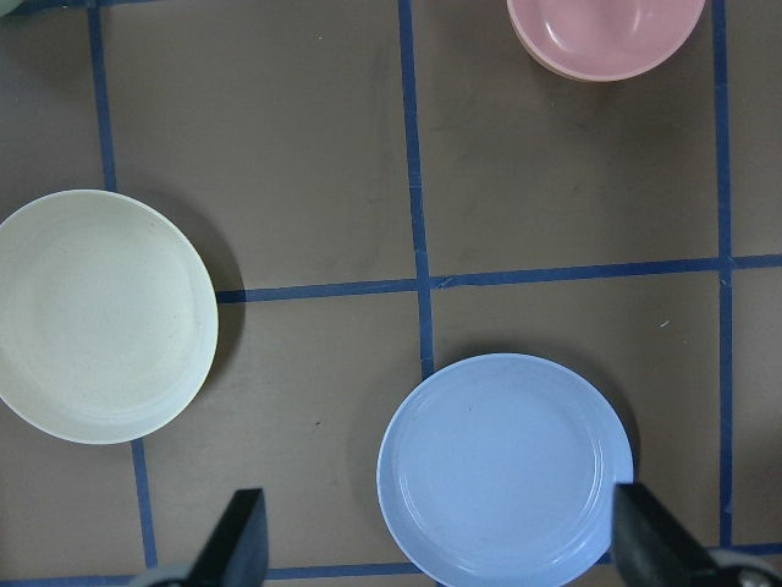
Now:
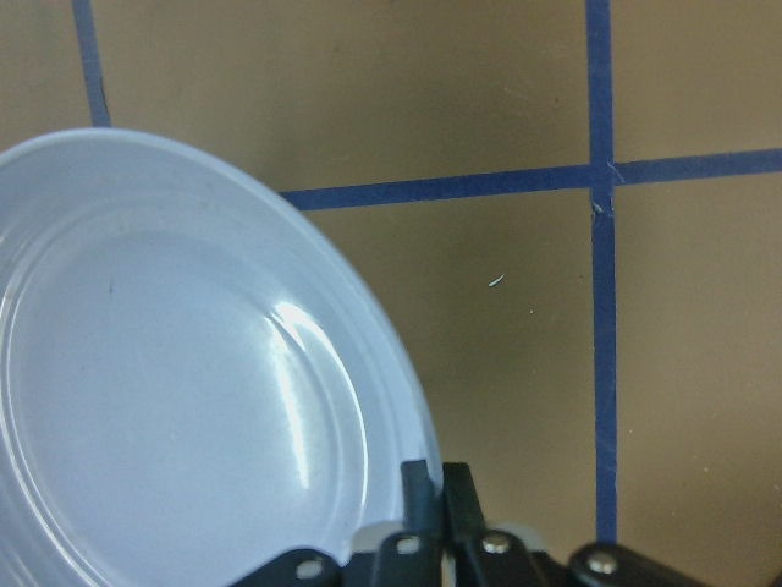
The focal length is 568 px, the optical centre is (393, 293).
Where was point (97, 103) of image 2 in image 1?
[417, 212]
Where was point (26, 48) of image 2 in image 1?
[371, 176]
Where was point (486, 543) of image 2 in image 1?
on the gripper
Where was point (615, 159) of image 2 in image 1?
[732, 255]
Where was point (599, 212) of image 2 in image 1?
[723, 284]
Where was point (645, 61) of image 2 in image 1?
[748, 203]
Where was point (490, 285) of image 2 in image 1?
[661, 326]
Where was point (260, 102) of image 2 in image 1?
[525, 216]
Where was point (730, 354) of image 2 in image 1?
out of view
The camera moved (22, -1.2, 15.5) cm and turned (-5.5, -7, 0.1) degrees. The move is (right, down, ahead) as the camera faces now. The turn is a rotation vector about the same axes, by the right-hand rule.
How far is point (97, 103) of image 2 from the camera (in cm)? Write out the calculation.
Match in image 1: (417, 212)
Lens distortion: small
Corrected for the turn = (417, 212) rotated by (5.5, 7, -0.1) degrees = (488, 154)
Disparity in x = 488 − 97 = 391 px
Pixels from centre = 488 − 393 = 95 px
Depth = (focal length × move right − pixels from centre × move ahead) ÷ disparity = (568 × 22 − 95 × 15.5) ÷ 391 = (12496 − 1472.5) ÷ 391 = 11023.5 ÷ 391 = 28.2 cm
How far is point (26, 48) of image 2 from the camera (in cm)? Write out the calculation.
Match in image 1: (371, 176)
Lens distortion: small
Corrected for the turn = (371, 176) rotated by (5.5, 7, -0.1) degrees = (441, 117)
Disparity in x = 441 − 26 = 415 px
Pixels from centre = 441 − 393 = 48 px
Depth = (focal length × move right − pixels from centre × move ahead) ÷ disparity = (568 × 22 − 48 × 15.5) ÷ 415 = (12496 − 744) ÷ 415 = 11752 ÷ 415 = 28.3 cm
